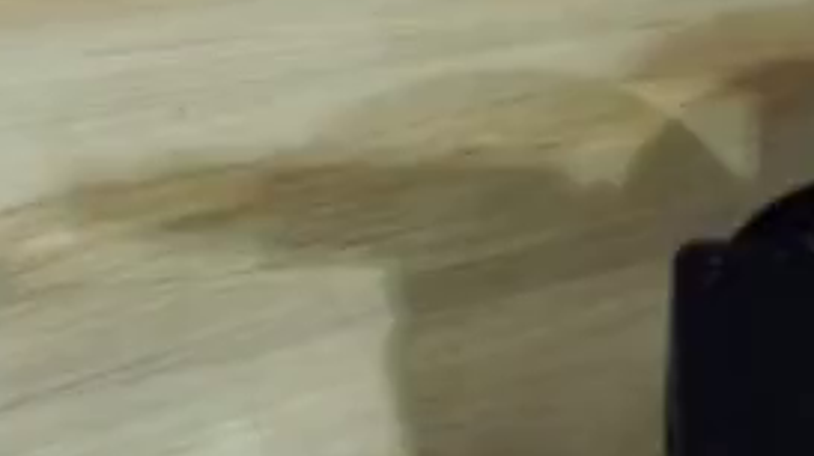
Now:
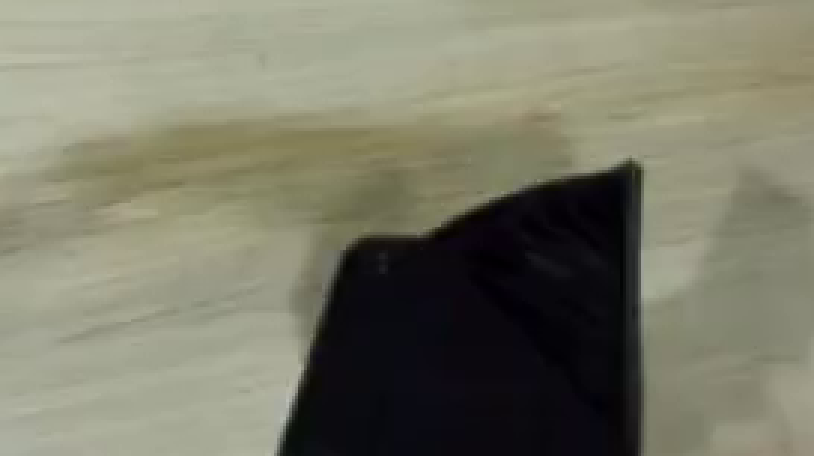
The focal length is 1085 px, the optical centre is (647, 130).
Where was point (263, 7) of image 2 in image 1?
[177, 60]
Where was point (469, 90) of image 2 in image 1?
[393, 129]
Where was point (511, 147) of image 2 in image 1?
[439, 183]
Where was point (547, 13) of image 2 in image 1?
[468, 46]
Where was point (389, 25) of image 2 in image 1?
[307, 69]
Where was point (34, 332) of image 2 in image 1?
out of view
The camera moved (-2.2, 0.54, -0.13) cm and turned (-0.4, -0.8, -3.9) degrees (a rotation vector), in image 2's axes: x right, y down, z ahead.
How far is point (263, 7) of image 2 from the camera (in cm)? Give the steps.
Match in image 1: (177, 60)
Lens distortion: small
Without the rotation = (177, 60) rotated by (0.4, 0.8, 3.9) degrees = (201, 22)
Disparity in x = 201 - 263 = -62 px
Pixels from centre = 201 - 647 = -446 px
Depth = (focal length × move right - pixels from centre × move ahead) / disparity = (1085 × (-2.2) - (-446) × (-0.13)) / (-62) = (-2387 - 57.98) / (-62) = -2444.98 / (-62) = 39.4 cm
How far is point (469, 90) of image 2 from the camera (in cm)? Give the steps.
Match in image 1: (393, 129)
Lens distortion: small
Without the rotation = (393, 129) rotated by (0.4, 0.8, 3.9) degrees = (410, 105)
Disparity in x = 410 - 469 = -59 px
Pixels from centre = 410 - 647 = -237 px
Depth = (focal length × move right - pixels from centre × move ahead) / disparity = (1085 × (-2.2) - (-237) × (-0.13)) / (-59) = (-2387 - 30.81) / (-59) = -2417.81 / (-59) = 41.0 cm
